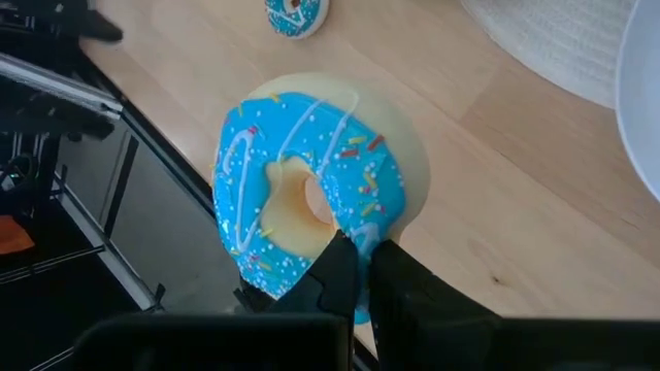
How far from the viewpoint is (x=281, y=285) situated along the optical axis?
4.38 inches

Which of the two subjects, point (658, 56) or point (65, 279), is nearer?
point (658, 56)

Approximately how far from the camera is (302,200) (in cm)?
11.5

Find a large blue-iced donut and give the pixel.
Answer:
[309,195]

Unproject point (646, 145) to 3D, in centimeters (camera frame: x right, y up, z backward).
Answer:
(15.1, 1.9, -15.7)

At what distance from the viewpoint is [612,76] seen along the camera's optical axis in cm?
17.0

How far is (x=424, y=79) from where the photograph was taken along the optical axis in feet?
0.714

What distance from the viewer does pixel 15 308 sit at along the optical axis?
67.00 inches

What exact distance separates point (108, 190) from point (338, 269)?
232.8 centimetres

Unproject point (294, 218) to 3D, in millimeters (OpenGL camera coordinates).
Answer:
(-12, -12, -113)

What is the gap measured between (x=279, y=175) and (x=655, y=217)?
0.201 metres

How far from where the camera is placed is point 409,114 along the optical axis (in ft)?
0.745

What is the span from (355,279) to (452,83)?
0.583 ft

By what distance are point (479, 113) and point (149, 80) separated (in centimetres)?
33.1

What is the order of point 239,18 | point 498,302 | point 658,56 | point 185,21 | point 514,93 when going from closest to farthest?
point 658,56
point 514,93
point 498,302
point 239,18
point 185,21

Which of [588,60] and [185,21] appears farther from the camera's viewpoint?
[185,21]

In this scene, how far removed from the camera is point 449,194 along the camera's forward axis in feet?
0.736

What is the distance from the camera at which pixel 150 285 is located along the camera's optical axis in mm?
1972
